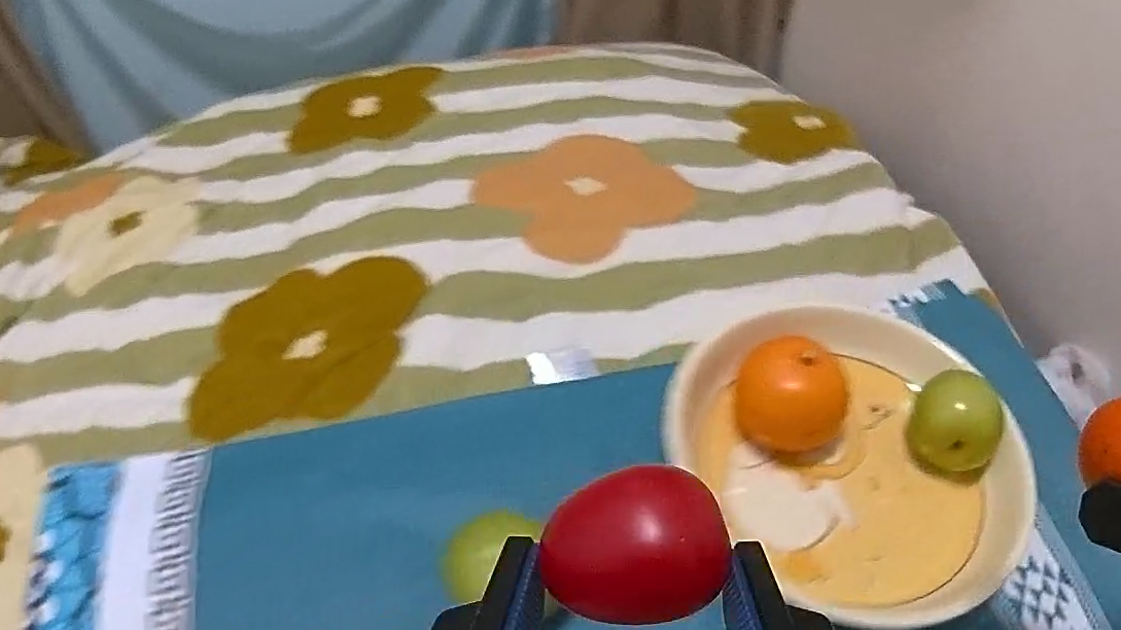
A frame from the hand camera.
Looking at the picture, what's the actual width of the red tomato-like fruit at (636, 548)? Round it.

Approx. 0.03 metres

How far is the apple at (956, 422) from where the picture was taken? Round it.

Approx. 0.29 metres

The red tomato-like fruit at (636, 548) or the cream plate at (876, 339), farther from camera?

The cream plate

